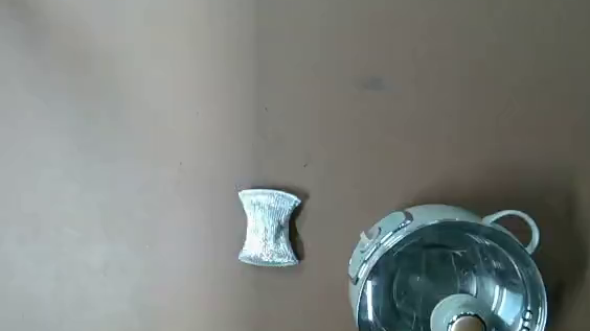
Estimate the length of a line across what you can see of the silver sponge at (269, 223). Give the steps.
Real span ~ 11.8 cm
Endpoints: (269, 189), (269, 265)
Span in the image = 265 - 189 = 76 px
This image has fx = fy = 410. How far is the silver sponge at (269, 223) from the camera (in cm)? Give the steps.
Depth = focal length * real span / span in the image = 410 * 11.8 / 76 = 63.7 cm
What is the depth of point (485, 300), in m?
0.577
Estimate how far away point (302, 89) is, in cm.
60.4
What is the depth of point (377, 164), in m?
0.619
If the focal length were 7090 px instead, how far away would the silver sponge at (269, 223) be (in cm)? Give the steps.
Depth = focal length * real span / span in the image = 7090 * 11.8 / 76 = 1100.8 cm
